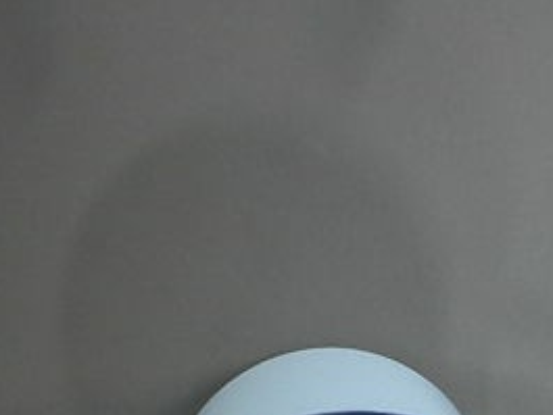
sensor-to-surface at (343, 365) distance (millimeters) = 287
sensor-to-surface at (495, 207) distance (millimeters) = 297
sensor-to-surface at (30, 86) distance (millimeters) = 294
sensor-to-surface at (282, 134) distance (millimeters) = 295
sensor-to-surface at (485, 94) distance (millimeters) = 295
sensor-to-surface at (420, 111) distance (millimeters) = 295
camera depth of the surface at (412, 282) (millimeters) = 298
